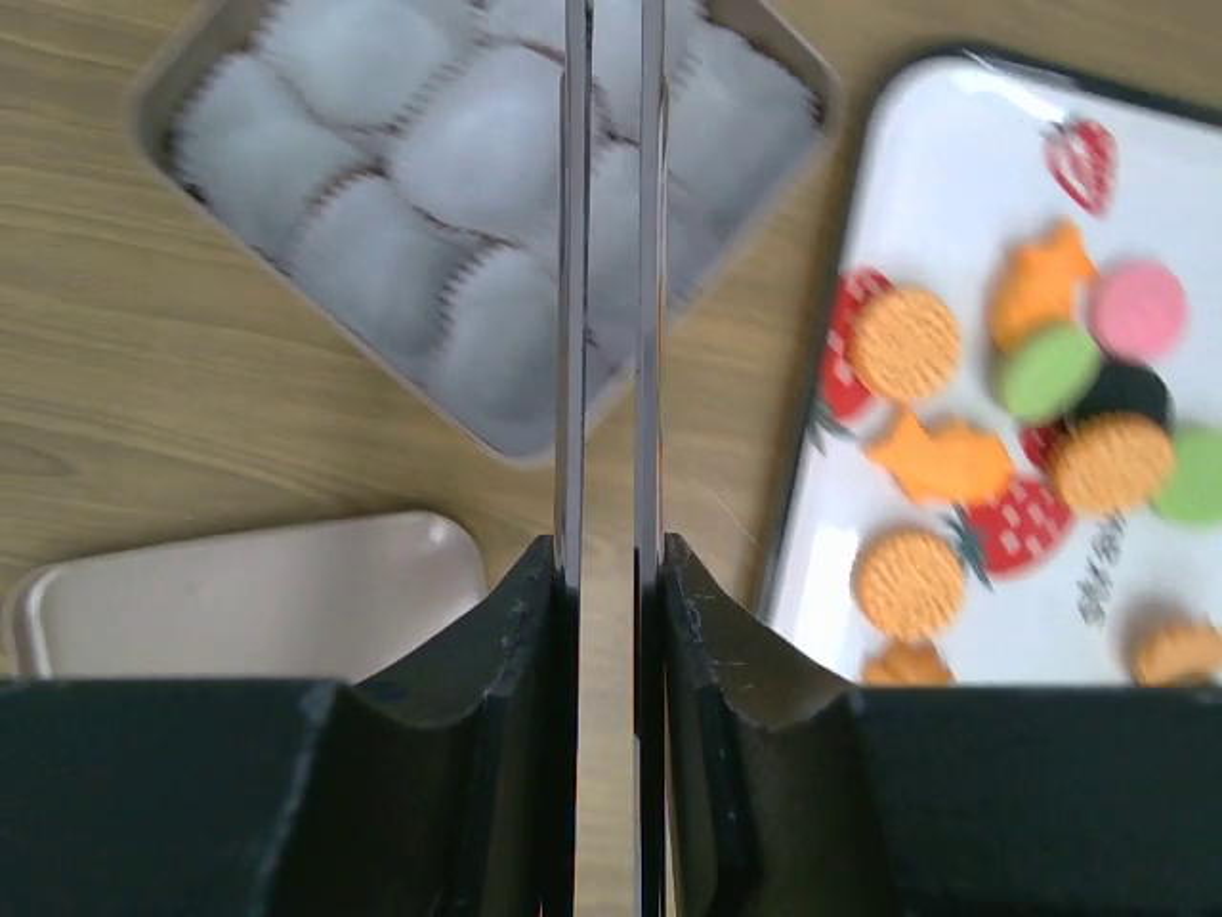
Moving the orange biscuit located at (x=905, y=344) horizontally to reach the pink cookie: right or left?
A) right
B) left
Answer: A) right
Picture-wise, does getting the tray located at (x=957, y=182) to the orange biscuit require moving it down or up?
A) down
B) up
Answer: A) down
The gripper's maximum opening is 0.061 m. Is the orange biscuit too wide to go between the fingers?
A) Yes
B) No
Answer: B) No
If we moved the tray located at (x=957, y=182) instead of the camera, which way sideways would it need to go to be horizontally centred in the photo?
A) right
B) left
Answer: B) left
